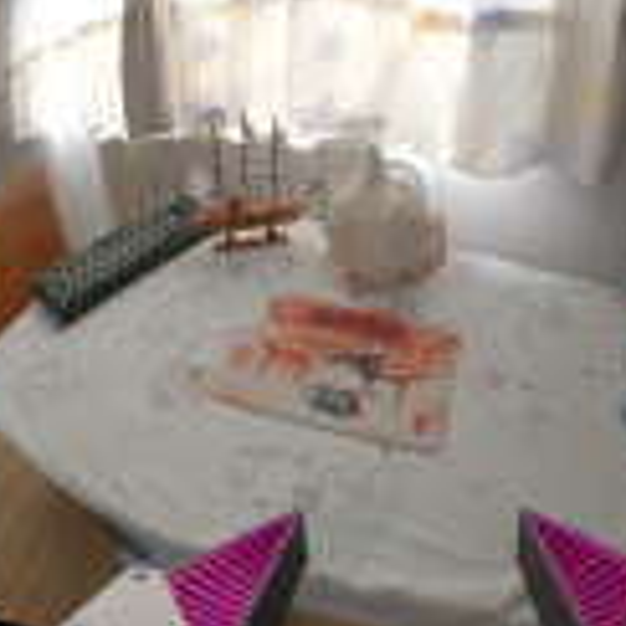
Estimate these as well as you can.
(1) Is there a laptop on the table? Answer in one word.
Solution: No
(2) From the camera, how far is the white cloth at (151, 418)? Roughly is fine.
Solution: about 47 centimeters
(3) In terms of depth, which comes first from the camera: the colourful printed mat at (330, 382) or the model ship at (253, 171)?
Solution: the colourful printed mat
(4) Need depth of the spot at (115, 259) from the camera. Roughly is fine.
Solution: about 66 centimeters
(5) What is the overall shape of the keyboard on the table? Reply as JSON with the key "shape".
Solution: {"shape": "rectangular"}
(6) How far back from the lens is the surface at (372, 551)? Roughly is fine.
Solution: about 34 centimeters
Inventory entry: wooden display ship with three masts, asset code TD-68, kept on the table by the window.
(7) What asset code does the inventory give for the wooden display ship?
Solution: The asset code for the wooden display ship is TD-68.
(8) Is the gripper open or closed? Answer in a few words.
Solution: The gripper is open.
